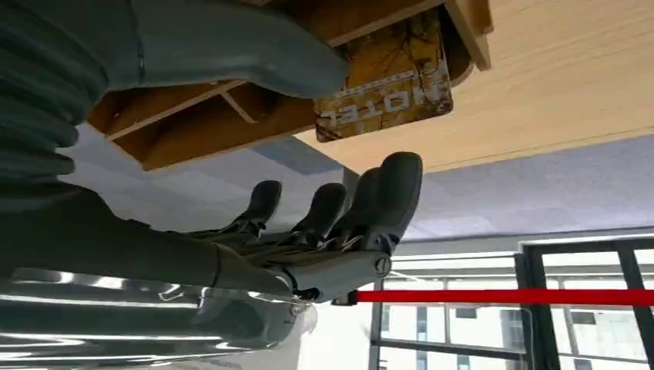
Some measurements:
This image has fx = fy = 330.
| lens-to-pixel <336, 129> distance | 14.5 centimetres |
